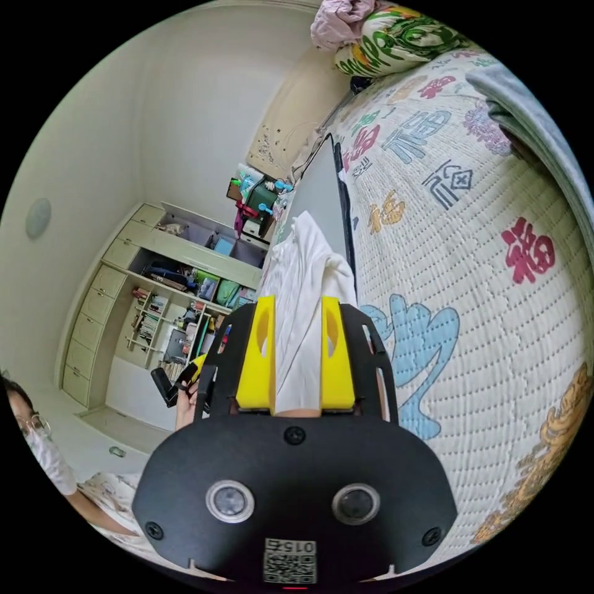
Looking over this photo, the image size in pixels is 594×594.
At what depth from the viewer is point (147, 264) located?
10.814ft

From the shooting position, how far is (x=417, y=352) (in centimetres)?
18.6

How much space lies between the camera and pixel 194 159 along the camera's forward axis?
7.808ft

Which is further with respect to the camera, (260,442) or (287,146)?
(287,146)

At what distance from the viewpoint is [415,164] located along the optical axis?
24.9 centimetres

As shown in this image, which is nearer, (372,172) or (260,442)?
(260,442)

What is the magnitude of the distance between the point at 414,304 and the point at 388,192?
0.895 ft

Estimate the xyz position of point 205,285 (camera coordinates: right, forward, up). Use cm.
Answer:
(-209.8, 366.7, 41.3)

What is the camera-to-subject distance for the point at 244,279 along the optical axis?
401.8cm

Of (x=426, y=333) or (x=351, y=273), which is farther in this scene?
(x=351, y=273)

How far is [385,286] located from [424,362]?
0.460 ft

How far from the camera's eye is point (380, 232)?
31.2 cm

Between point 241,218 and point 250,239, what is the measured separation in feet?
1.548

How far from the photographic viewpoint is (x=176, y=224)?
3542 millimetres

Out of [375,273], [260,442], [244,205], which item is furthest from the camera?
[244,205]

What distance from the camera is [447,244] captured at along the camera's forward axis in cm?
18.0

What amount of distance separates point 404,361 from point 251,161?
3505mm

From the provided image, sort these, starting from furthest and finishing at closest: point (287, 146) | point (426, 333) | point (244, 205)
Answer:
point (244, 205) → point (287, 146) → point (426, 333)

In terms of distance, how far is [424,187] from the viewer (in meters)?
0.225

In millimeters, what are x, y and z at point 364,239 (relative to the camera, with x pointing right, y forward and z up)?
(147, 359, 142)

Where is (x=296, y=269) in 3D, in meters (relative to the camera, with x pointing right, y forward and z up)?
(-0.006, 0.592, 0.117)

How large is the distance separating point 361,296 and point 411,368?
0.162m

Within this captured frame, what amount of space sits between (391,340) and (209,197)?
14.168ft
